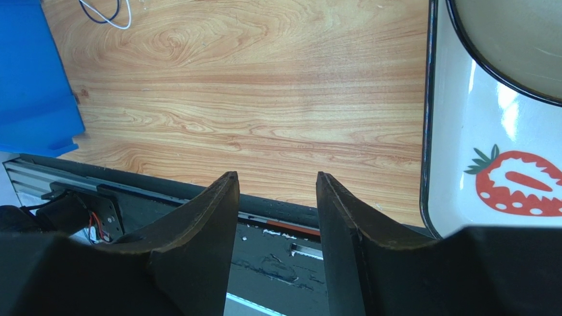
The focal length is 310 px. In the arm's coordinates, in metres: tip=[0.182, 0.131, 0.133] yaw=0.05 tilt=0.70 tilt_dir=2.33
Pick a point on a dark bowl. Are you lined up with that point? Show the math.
Dark bowl: at (531, 33)
Spot straight below the gripper: (352, 113)
Offset right in the picture ≈ 0.098 m
Offset up in the picture ≈ 0.062 m
Picture right, in the arm's axes = (cos(yaw), sin(yaw)) = (cos(0.05), sin(0.05)) = (0.999, 0.050)
Picture up, in the arm's axes = (-sin(yaw), cos(yaw)) = (-0.050, 0.999)
Move = offset right · picture right + offset up · picture up = 0.098 · (0.999, 0.050) + 0.062 · (-0.050, 0.999) = (0.095, 0.067) m
Target = tip + move = (0.182, 0.131) + (0.095, 0.067) = (0.277, 0.198) m
Distance to move = √(0.095² + 0.067²) = 0.116 m
Lined up (within 0.02 m)? 0.116 ≥ 0.02, so no
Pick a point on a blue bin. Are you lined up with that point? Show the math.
Blue bin: at (16, 77)
Spot straight below the gripper: (352, 113)
Offset right in the picture ≈ -0.407 m
Offset up in the picture ≈ 0.011 m
Picture right, in the arm's axes = (cos(yaw), sin(yaw)) = (cos(0.05), sin(0.05)) = (0.999, 0.050)
Picture up, in the arm's axes = (-sin(yaw), cos(yaw)) = (-0.050, 0.999)
Move = offset right · picture right + offset up · picture up = -0.407 · (0.999, 0.050) + 0.011 · (-0.050, 0.999) = (-0.407, -0.009) m
Target = tip + move = (0.182, 0.131) + (-0.407, -0.009) = (-0.225, 0.122) m
Distance to move = √((-0.407)² + (-0.009)²) = 0.407 m
Lined up (within 0.02 m)? 0.407 ≥ 0.02, so no
